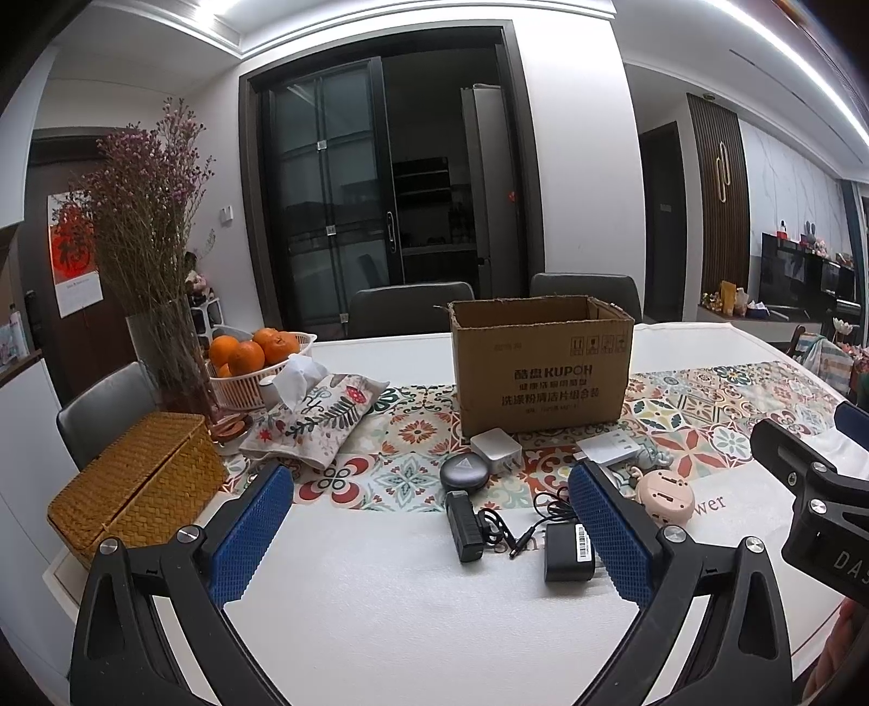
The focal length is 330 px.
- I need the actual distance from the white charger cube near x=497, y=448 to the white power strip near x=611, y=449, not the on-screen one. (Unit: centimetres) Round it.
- 14 cm
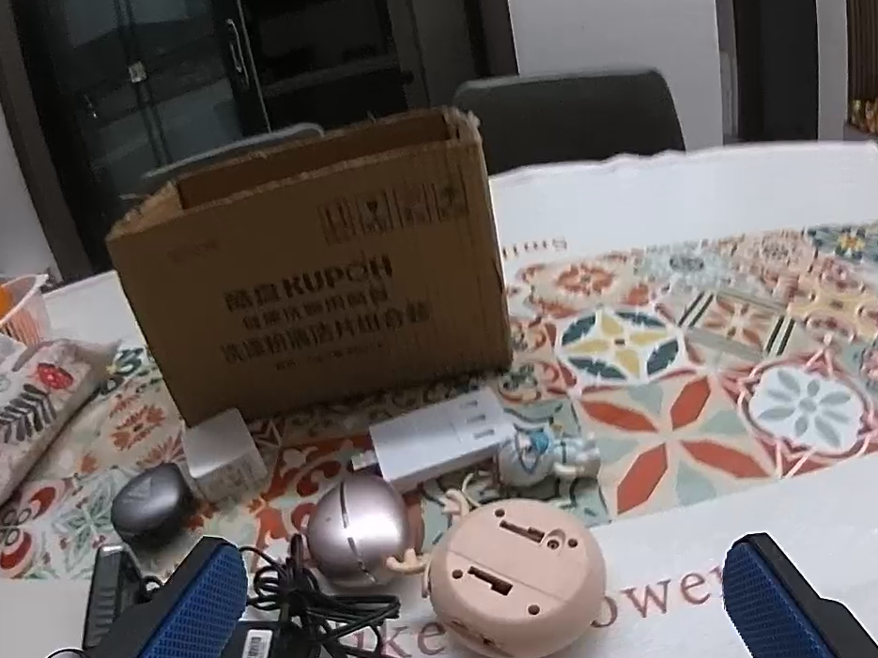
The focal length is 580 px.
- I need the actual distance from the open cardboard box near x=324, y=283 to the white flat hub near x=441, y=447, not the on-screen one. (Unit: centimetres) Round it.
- 12 cm
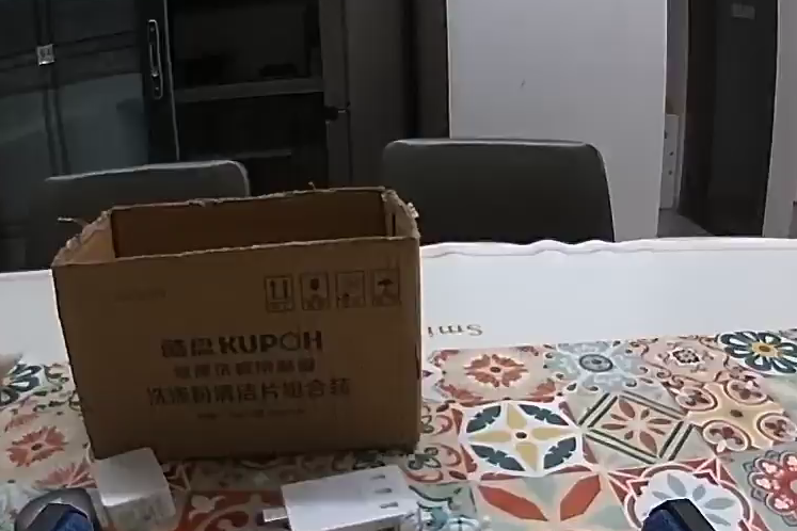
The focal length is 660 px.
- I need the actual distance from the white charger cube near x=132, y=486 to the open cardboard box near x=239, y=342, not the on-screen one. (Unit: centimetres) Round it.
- 11 cm
